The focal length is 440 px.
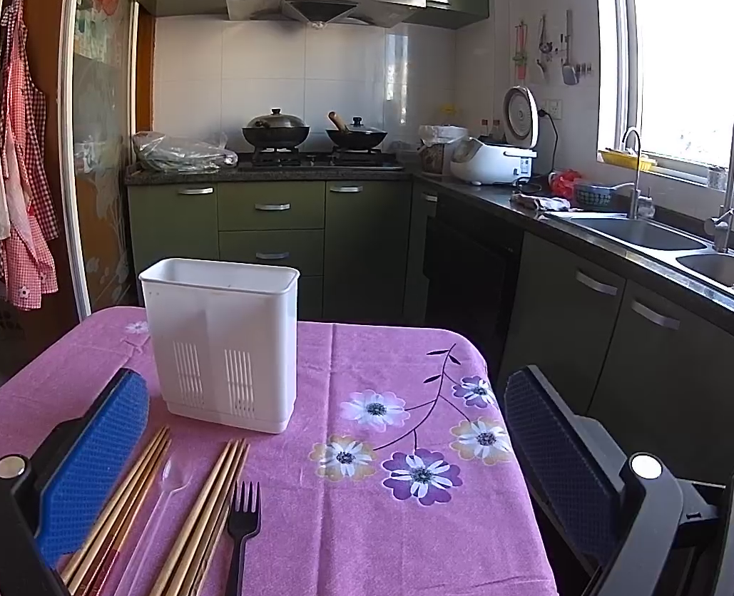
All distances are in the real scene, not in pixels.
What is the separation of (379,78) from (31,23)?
1.83 m

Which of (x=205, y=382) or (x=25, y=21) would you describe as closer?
(x=205, y=382)

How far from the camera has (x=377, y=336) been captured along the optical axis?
25.03 inches

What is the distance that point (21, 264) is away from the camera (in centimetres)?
102.2

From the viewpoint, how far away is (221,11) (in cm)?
181.7

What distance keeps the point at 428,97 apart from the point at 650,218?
1582mm

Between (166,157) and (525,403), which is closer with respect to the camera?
(525,403)

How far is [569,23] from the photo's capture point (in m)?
1.46

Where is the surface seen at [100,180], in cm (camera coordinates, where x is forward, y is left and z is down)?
(138.4, 99.4, -42.5)

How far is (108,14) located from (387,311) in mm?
1871

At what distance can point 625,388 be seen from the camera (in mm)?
800

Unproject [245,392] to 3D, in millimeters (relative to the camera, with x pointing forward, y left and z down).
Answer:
(401, 114, 91)

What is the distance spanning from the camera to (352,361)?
567mm

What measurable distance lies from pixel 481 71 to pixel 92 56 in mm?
1901

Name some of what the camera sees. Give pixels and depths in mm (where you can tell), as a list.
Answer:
- white slotted utensil holder (225, 343): 379 mm
- purple flowered tablecloth (389, 554): 298 mm
- black fork (237, 568): 267 mm
- clear plastic spoon (157, 518)

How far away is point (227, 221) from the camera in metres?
1.82

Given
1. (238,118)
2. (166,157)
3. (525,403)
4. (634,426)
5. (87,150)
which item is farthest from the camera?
(238,118)

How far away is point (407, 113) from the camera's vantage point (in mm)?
2367
